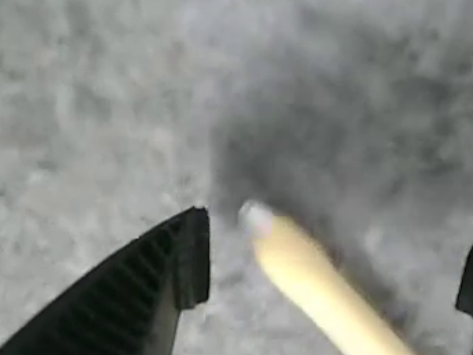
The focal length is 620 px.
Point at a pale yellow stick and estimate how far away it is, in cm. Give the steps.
Pixel: (339, 316)
Edges: (331, 341), (370, 303)
Span in pixels = √((370 − 331)² + (341 − 303)²) = 54 px
Real span ≈ 1.2 cm
Depth = focal length × real span ÷ span in pixels = 620 × 1.2 ÷ 54 = 13.8 cm
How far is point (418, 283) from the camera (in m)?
0.14
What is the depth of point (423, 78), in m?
0.11
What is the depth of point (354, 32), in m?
0.10
